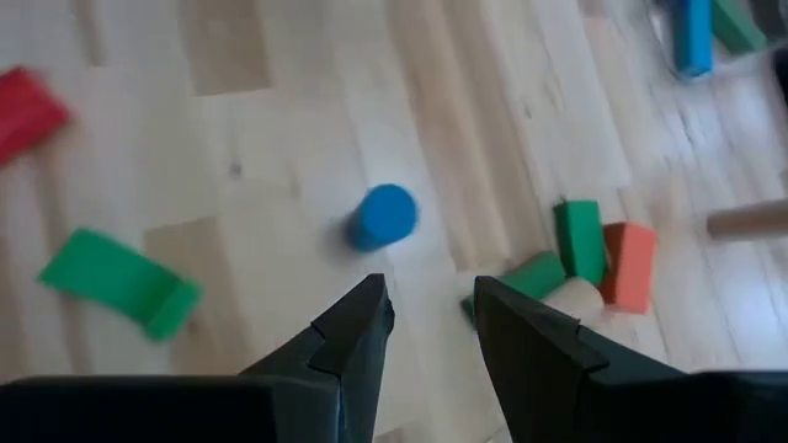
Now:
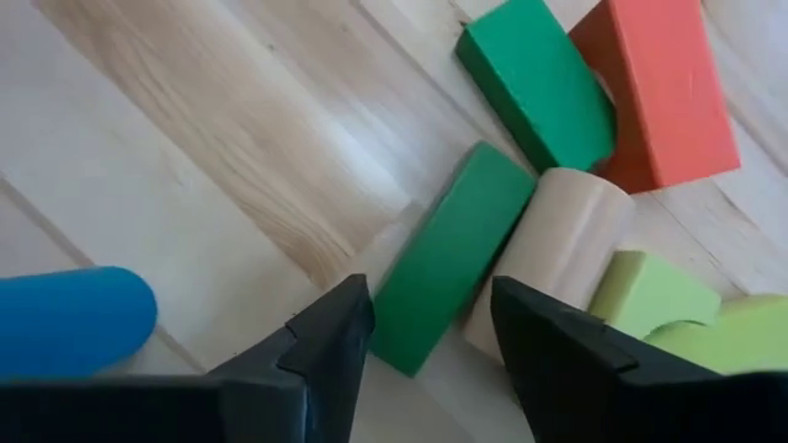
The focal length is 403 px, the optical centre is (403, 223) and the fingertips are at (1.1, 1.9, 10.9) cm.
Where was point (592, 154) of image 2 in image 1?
[592, 278]
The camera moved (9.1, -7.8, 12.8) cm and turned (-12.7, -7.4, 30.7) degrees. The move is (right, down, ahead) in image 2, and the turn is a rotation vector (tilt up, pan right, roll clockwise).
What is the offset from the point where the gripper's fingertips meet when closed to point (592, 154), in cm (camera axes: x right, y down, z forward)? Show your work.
In image 1: (592, 278)
Lens distortion: small
Corrected for the turn = (592, 278) rotated by (12.7, 7.4, -30.7) degrees = (640, 64)
Shift in y = 64 - 154 = -90 px
Pixels from centre = 64 - 223 = -159 px
Depth = (focal length * move down - pixels from centre * move ahead) / shift = (403 * (-7.8) - (-159) * 12.8) / (-90) = (-3143.4 - (-2035.2)) / (-90) = -1108.2 / (-90) = 12.3 cm
Right of the camera = (x - centre x) * depth / focal length = (592 - 403) * 12.3 / 403 = 5.8 cm
Down from the camera = (y - centre y) * depth / focal length = (154 - 223) * 12.3 / 403 = -2.1 cm
From the fingertips = (right, down, depth) - fingertips = (5.8, -2.1, 12.3) - (1.1, 1.9, 10.9) = (4.7, -4.0, 1.4) cm
Between the fingers? no
